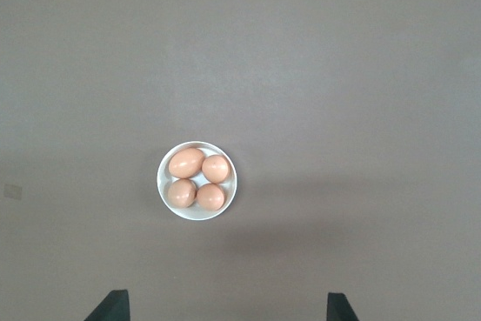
Q: In the image seen by the wrist camera, must the arm shift upward or downward to aim at the orange-brown egg located at (215,167)?
A: Up.
Q: how far is the hand from the bowl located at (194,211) at the finger tips
Measure in m.
A: About 0.358 meters.
Q: Would a 0.5 meters advance of the TCP along its approach vector fall short of the orange-brown egg located at (215,167)? Reply YES or NO.
A: NO.
